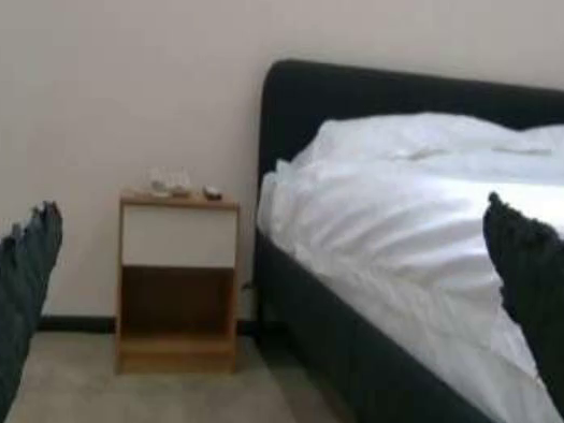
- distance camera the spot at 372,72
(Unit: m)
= 2.09
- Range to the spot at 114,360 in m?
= 1.72
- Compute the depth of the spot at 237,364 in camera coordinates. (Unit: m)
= 1.82
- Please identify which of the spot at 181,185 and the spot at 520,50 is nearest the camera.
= spot at 181,185
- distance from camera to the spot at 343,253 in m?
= 1.14
